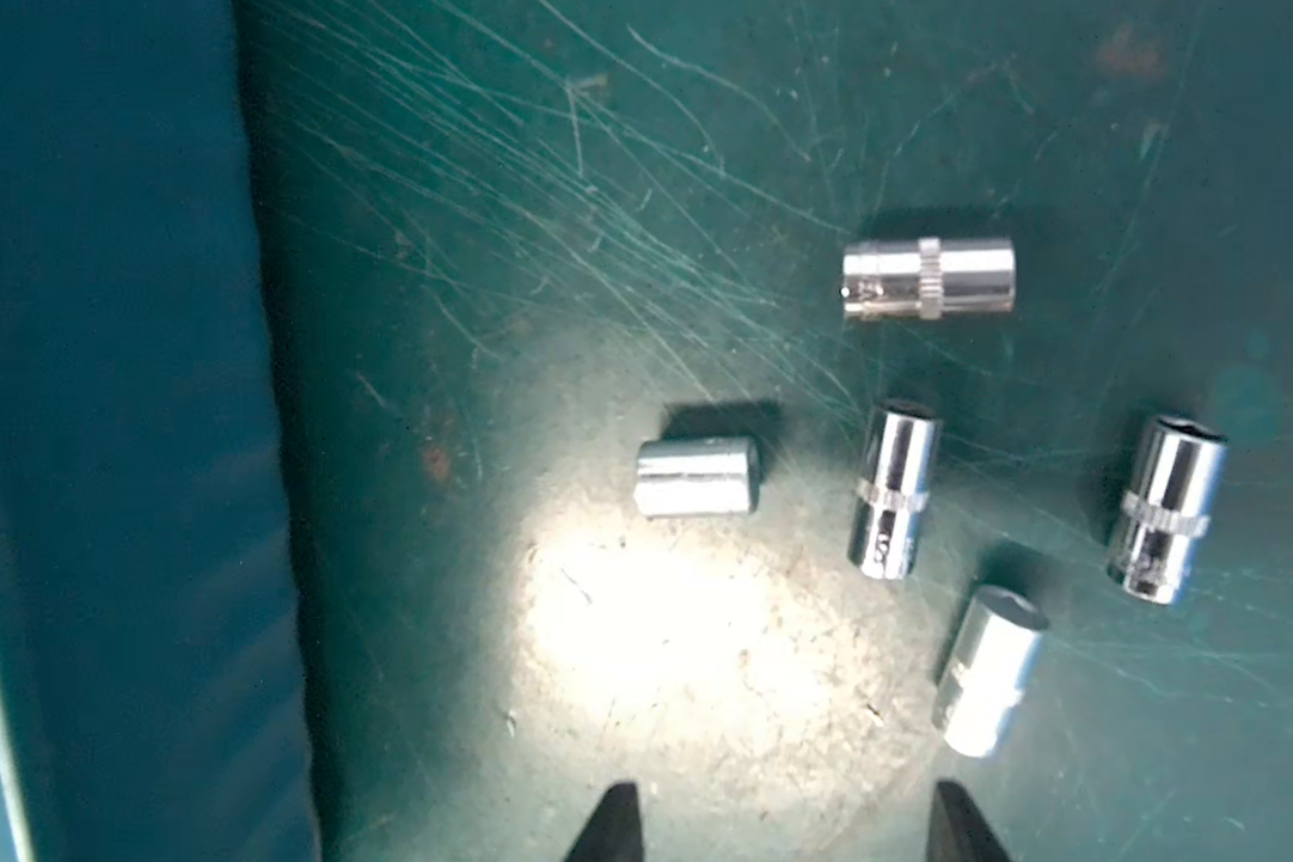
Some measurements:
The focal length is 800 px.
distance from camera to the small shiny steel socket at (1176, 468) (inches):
4.9
